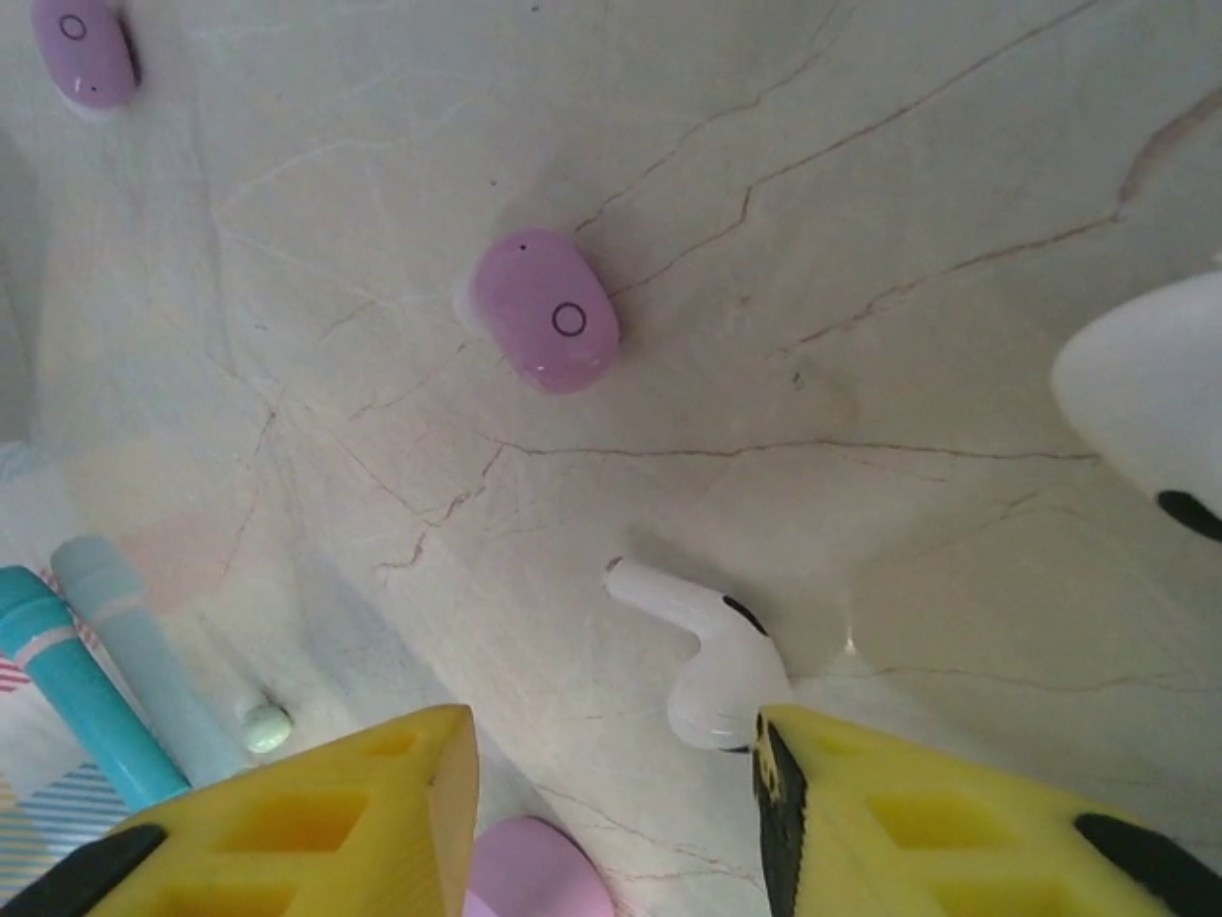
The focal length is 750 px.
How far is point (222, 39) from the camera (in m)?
0.132
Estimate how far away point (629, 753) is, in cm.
13.9
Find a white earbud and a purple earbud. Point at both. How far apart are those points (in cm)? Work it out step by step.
White earbud: pixel (736, 677), depth ≈ 10.1 cm
Purple earbud: pixel (83, 42), depth ≈ 14.5 cm
Gap across the image ≈ 16.3 cm
Depth gap = 14.5 − 10.1 = 4.4 cm
Straight-line distance = √(gap across the image² + depth gap²) = √(16.3² + 4.4²) = 16.9 cm
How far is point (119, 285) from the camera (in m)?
0.213
